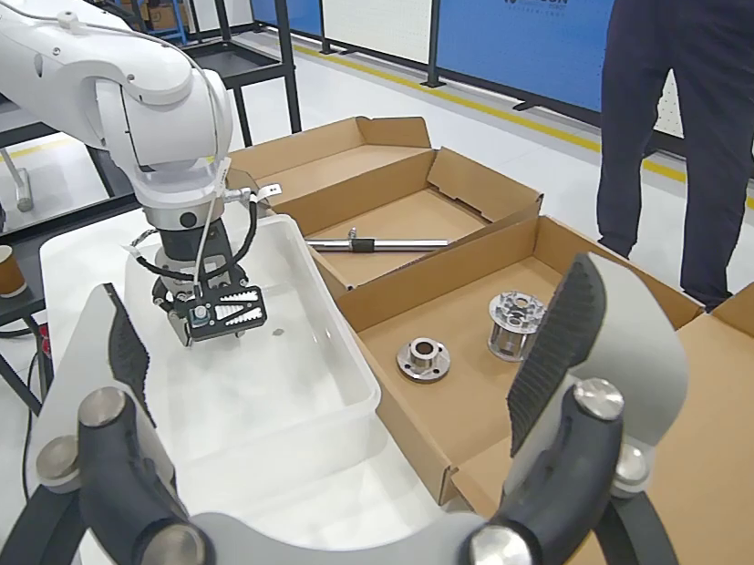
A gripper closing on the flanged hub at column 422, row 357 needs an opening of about 54 mm.
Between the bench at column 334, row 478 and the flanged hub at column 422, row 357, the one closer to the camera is the bench.
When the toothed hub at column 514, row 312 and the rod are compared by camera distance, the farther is the rod.
